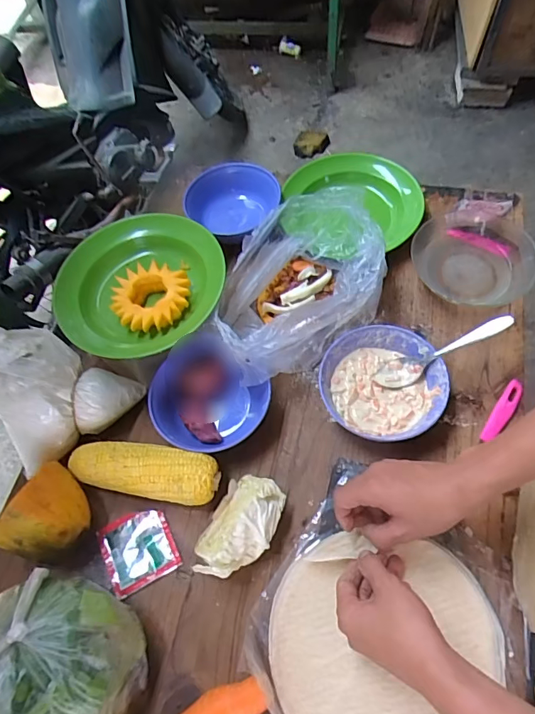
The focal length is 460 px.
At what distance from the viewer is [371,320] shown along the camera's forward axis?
0.65 m

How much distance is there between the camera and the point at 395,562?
0.48m

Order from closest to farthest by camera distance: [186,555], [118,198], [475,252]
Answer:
[186,555] < [475,252] < [118,198]

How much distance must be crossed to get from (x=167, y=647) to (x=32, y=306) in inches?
60.96

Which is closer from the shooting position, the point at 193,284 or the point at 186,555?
the point at 186,555

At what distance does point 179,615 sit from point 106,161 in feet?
6.11

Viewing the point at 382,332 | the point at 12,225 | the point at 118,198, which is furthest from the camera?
the point at 118,198

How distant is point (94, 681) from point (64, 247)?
1.51 meters

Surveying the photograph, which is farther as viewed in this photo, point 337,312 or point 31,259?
point 31,259

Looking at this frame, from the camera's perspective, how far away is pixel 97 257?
2.157 feet

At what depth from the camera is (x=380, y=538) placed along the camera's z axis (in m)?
0.44

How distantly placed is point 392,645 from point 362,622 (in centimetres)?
3.8

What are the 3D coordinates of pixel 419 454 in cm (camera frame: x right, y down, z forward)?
(18.3, 11.7, 55.6)

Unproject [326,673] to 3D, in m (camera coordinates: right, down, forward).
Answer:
(0.057, 0.306, 0.448)

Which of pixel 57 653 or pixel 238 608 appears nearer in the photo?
pixel 57 653

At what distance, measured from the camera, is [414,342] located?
0.58m

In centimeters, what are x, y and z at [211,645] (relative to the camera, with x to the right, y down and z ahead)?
(-5.9, 30.3, 48.7)

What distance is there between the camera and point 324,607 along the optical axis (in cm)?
47.2

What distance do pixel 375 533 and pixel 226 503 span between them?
16.5cm

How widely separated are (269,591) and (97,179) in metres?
1.81

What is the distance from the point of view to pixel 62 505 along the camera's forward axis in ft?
1.67

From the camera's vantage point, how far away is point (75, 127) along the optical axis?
179.8 cm

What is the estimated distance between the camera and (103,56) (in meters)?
1.95
